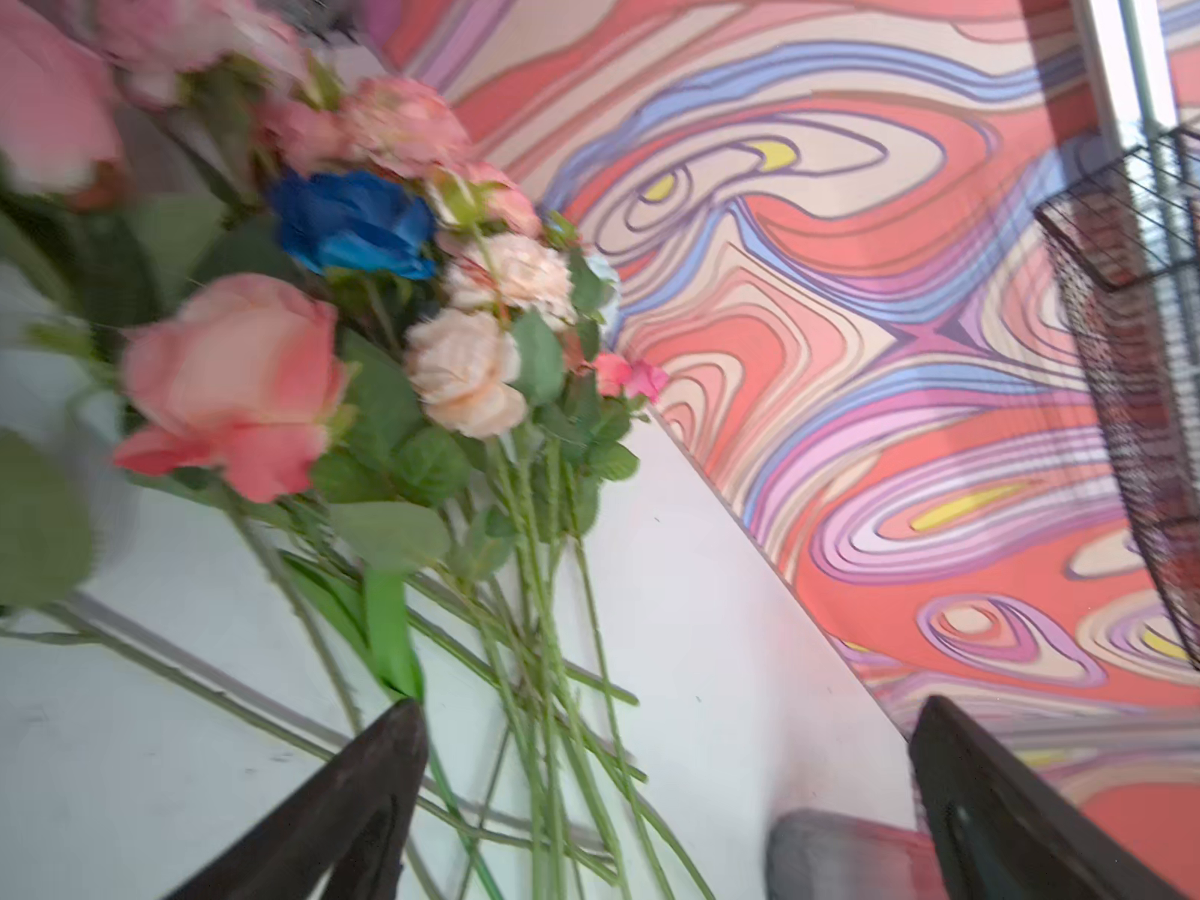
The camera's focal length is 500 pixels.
Do you know how wide the tall cream rose @ 463,361 is? A rough figure will do.
0.05 m.
checking depth order, the pink flower @ 232,373 or the tall cream rose @ 463,361 nearer the camera?
The pink flower.
